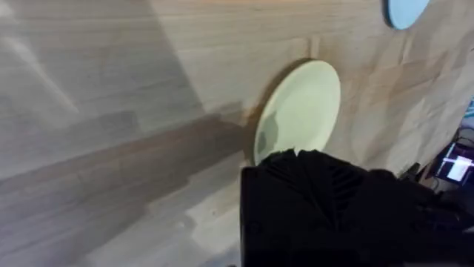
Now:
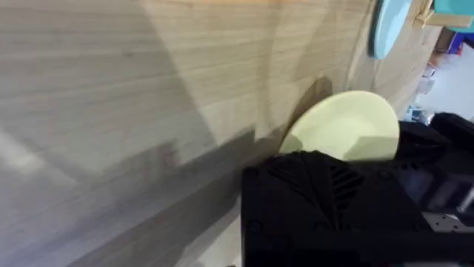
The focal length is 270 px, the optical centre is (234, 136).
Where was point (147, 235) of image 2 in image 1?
[133, 154]
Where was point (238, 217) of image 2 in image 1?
[228, 165]
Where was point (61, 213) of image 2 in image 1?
[58, 114]
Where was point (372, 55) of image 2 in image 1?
[390, 24]
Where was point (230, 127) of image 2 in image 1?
[208, 74]
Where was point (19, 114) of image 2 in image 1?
[23, 33]
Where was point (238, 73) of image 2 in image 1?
[211, 25]
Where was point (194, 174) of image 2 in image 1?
[174, 111]
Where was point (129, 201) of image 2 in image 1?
[114, 119]
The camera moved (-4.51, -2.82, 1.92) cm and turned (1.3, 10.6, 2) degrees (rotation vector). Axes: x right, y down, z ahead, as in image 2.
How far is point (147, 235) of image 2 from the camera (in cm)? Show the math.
Match in image 1: (133, 154)
Lens distortion: small
Without the rotation = (133, 154) rotated by (-1.3, -10.6, -2) degrees = (72, 167)
Disparity in x = 72 - 147 = -75 px
Pixels from centre = 72 - 234 = -162 px
Depth = (focal length × move right - pixels from centre × move ahead) / disparity = (270 × (-4.51) - (-162) × 1.92) / (-75) = (-1217.7 - (-311.04)) / (-75) = -906.66 / (-75) = 12.1 cm
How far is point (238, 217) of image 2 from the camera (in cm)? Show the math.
Match in image 1: (228, 165)
Lens distortion: small
Without the rotation = (228, 165) rotated by (-1.3, -10.6, -2) degrees = (178, 173)
Disparity in x = 178 - 238 = -60 px
Pixels from centre = 178 - 234 = -56 px
Depth = (focal length × move right - pixels from centre × move ahead) / disparity = (270 × (-4.51) - (-56) × 1.92) / (-60) = (-1217.7 - (-107.52)) / (-60) = -1110.18 / (-60) = 18.5 cm
